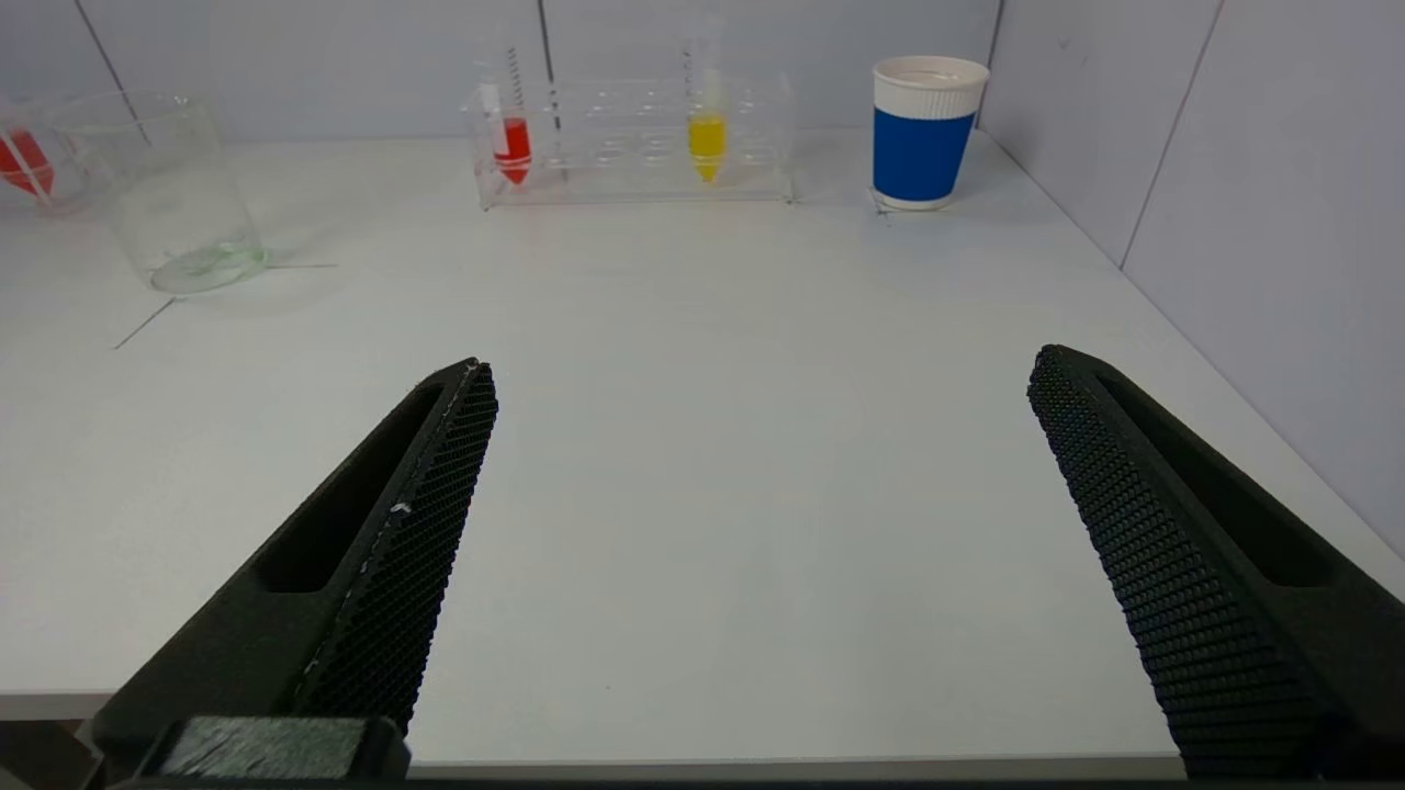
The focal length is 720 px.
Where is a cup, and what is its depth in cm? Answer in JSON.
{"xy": [929, 86], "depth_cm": 46.0}
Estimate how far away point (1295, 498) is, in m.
0.295
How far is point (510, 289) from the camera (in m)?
0.445
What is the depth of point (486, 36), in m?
0.628
